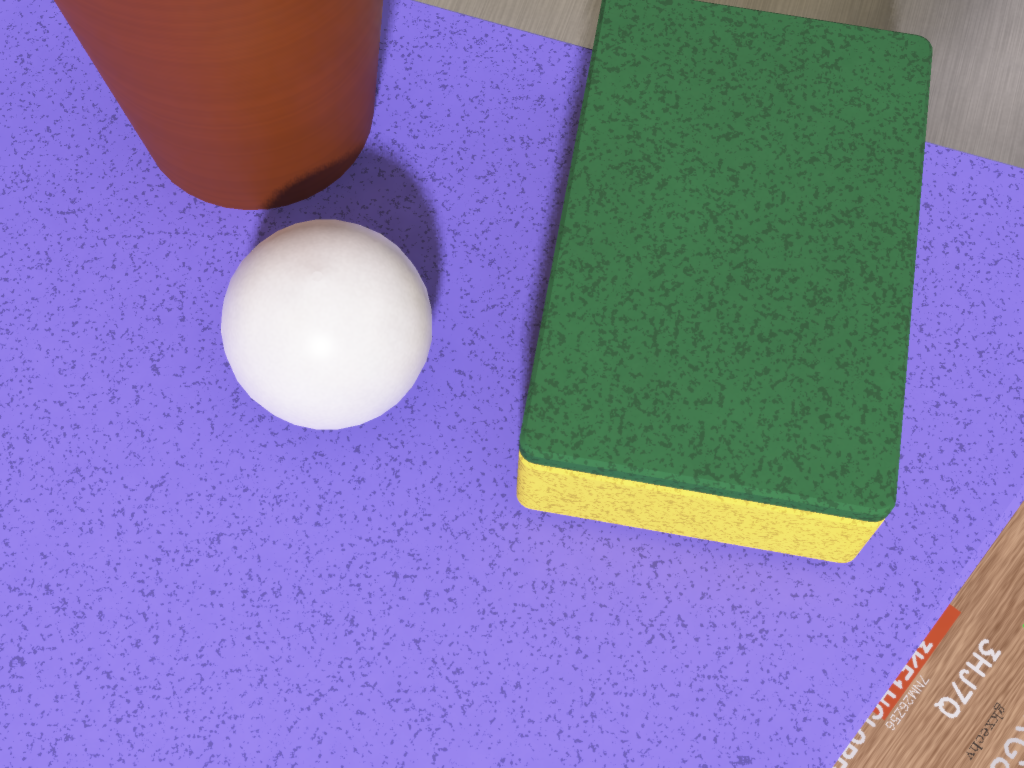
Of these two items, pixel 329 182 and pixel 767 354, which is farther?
pixel 329 182

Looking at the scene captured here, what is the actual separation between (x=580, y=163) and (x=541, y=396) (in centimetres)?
5.3

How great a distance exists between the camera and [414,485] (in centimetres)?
31.9

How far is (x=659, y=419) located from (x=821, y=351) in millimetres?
35

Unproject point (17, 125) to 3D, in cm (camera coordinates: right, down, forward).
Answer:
(-11.5, -6.0, 35.3)

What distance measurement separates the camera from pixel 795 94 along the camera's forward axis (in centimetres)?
31.9

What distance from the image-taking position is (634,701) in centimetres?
30.2

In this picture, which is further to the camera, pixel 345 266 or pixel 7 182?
pixel 7 182

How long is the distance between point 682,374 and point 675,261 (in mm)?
25

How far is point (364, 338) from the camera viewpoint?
0.29 m

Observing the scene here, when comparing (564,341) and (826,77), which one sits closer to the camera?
(564,341)

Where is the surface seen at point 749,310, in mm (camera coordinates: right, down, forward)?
(47, -14, 299)

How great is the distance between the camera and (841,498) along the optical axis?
0.930 ft

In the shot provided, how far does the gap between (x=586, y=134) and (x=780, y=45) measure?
0.156ft

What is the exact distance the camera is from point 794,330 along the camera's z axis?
297mm

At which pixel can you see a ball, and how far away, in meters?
(326,324), 0.289 meters

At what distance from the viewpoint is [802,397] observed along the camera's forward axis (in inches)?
11.47

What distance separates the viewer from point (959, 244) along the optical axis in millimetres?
345
